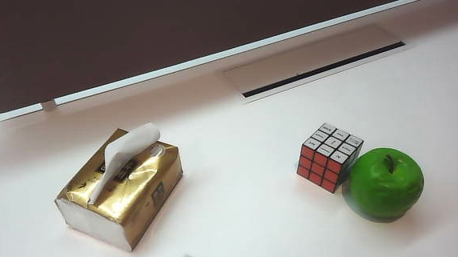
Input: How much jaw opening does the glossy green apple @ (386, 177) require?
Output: Approx. 8.3 cm.
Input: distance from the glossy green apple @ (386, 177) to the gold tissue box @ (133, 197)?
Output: Approx. 29.1 cm.
